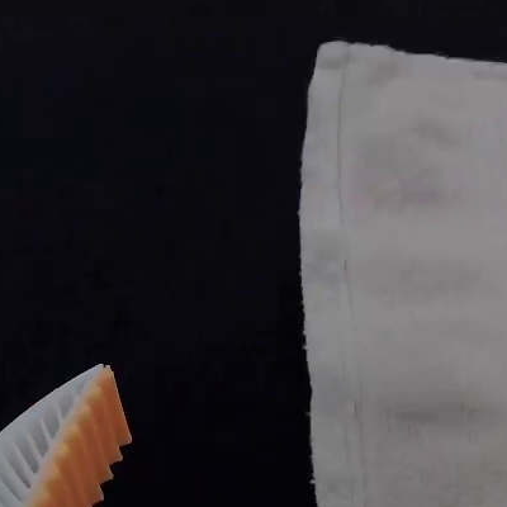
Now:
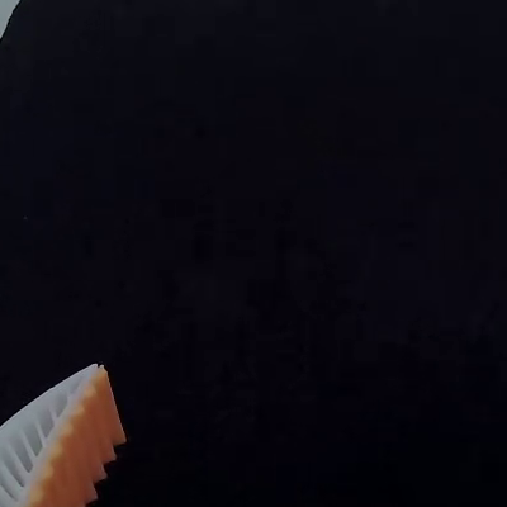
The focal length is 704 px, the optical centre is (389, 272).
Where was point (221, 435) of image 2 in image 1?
[81, 349]
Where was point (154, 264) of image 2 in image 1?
[54, 187]
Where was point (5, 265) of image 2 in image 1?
out of view
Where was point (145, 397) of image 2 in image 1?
[26, 309]
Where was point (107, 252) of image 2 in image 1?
[18, 176]
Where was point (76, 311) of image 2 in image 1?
out of view
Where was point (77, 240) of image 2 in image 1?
out of view
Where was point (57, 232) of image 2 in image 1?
out of view
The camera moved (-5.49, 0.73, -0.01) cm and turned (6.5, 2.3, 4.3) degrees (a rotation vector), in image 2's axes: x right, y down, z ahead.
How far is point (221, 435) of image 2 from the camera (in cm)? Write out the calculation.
Same point in image 1: (81, 349)
Lens distortion: too large to triangulate
Depth by eye ~ 19.6 cm
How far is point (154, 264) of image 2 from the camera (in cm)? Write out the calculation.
Same point in image 1: (54, 187)
Lens distortion: too large to triangulate
Depth by eye ~ 22.9 cm
